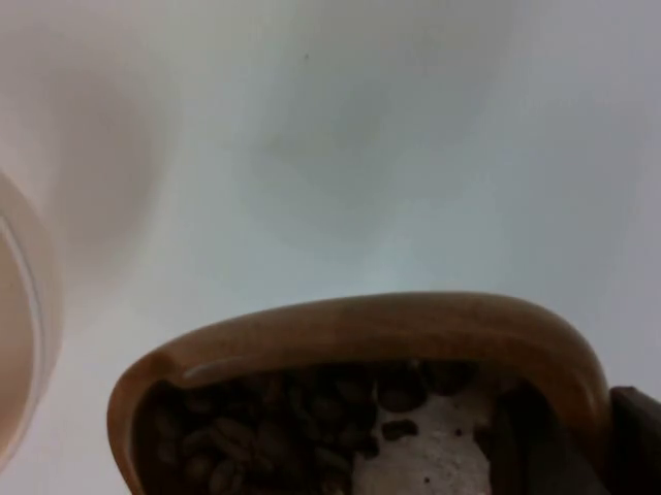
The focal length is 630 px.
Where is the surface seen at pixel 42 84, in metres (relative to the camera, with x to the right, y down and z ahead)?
(-0.144, -0.091, 0.319)

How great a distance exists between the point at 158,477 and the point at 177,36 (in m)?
0.24

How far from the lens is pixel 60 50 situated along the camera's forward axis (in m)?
0.32

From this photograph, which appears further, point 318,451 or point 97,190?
point 97,190

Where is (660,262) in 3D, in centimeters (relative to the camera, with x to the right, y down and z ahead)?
(16.2, -0.2, 31.2)

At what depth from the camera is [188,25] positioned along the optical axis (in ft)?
1.02

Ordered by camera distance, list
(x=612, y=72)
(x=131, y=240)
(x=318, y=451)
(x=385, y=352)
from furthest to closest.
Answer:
(x=131, y=240) → (x=612, y=72) → (x=318, y=451) → (x=385, y=352)

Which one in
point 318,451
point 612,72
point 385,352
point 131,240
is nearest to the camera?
point 385,352

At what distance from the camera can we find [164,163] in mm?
321

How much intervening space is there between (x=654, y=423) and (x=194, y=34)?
0.28 meters

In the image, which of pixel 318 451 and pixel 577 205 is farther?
pixel 577 205

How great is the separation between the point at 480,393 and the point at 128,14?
274 mm

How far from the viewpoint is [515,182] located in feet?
1.02

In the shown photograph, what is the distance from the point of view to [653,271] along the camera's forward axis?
31.3 centimetres

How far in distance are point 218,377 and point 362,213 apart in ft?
0.68

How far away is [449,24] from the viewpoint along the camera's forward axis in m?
0.30

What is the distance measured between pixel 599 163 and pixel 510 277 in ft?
0.23

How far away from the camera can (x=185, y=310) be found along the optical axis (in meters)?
0.33

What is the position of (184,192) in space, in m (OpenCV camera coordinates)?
(-0.074, -0.038, 0.322)

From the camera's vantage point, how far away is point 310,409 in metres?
0.13

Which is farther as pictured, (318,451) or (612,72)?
(612,72)

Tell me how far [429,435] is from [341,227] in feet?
0.66

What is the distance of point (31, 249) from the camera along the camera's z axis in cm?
33.1
